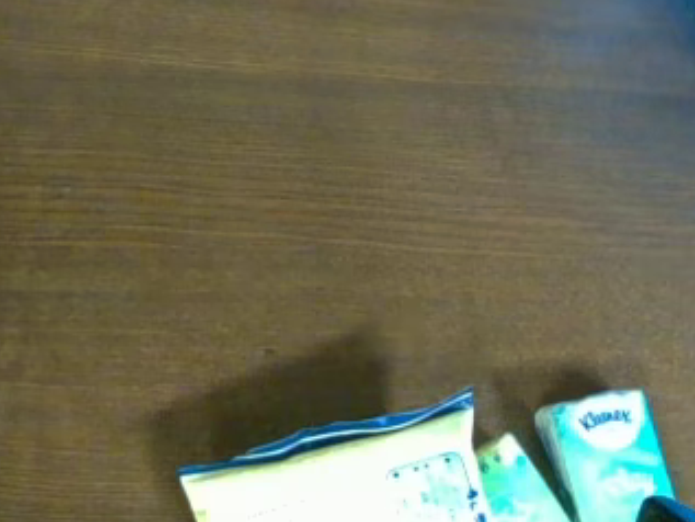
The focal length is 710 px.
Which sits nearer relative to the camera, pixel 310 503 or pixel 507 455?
pixel 310 503

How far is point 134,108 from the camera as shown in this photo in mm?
388

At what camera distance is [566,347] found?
0.390m

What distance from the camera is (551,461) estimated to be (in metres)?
0.367

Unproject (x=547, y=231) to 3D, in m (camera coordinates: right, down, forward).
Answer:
(0.110, -0.016, 0.409)

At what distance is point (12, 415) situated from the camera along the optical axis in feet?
1.078

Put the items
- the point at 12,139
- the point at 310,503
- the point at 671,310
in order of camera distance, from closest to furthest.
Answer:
the point at 310,503 → the point at 12,139 → the point at 671,310

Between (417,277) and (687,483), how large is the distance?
17.5cm

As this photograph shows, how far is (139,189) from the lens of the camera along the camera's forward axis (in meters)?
0.374

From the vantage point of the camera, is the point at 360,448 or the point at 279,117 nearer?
the point at 360,448

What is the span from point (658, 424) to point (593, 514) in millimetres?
91

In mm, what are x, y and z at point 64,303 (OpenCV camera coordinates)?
(-144, 22, 349)

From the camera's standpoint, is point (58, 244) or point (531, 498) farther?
point (58, 244)

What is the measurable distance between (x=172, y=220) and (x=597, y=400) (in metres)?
0.228

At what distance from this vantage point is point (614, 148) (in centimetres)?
43.3

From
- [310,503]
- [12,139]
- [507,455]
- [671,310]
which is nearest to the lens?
[310,503]

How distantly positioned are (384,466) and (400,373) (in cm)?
6.6

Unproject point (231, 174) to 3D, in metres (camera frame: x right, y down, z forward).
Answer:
(-0.064, -0.047, 0.386)

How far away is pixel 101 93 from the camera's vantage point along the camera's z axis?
38.7cm

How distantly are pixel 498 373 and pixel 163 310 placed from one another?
0.582ft

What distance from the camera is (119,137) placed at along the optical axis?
38.1 centimetres

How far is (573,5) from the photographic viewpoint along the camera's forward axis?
460mm

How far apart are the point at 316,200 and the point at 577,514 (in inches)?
7.96
